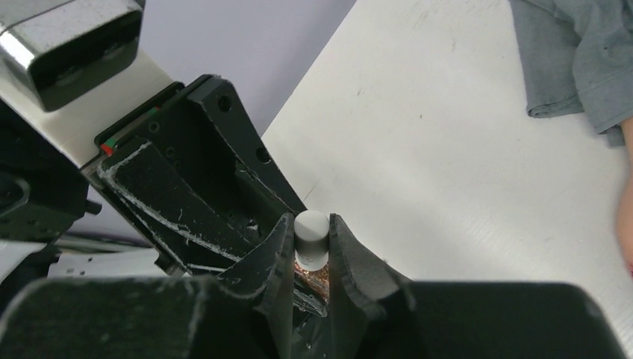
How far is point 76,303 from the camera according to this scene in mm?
32

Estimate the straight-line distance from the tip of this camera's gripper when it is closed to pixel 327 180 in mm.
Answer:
405

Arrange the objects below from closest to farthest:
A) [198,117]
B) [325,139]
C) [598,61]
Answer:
[198,117], [598,61], [325,139]

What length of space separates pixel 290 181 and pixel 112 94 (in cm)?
47.4

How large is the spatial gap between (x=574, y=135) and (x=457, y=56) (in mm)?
191

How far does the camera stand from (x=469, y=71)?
0.448m

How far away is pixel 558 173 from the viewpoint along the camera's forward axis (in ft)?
1.153

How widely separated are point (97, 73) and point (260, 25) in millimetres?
557

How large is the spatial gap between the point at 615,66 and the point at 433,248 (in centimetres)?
26.0

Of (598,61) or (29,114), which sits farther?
(598,61)

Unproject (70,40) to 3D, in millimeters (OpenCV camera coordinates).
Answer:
(-74, -42, 95)

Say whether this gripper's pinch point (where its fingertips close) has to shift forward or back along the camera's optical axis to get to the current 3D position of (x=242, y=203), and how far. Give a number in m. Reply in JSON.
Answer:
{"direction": "forward", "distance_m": 0.042}

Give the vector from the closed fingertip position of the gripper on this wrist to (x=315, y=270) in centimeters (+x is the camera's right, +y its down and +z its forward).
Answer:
(0.0, 2.5, 0.6)

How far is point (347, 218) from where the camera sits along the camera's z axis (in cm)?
50.6

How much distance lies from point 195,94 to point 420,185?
1.186 feet

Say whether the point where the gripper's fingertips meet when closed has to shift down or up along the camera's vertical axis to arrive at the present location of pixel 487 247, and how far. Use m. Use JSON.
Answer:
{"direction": "down", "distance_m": 0.058}

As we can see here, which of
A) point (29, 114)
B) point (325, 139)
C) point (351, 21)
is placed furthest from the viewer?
point (351, 21)

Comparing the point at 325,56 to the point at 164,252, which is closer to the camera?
the point at 164,252

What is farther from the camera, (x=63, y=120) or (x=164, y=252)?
(x=164, y=252)

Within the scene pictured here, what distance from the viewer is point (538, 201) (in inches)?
14.00

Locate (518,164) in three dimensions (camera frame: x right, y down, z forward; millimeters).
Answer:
(238, -20, 378)

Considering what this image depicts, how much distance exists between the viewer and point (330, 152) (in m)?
0.566

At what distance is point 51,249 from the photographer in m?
0.392

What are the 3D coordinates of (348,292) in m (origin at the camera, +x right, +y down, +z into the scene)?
(0.007, 0.022, 0.066)

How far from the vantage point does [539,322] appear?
31 millimetres

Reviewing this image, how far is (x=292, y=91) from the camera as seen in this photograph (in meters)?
0.724

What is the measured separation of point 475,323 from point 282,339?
2.03 inches
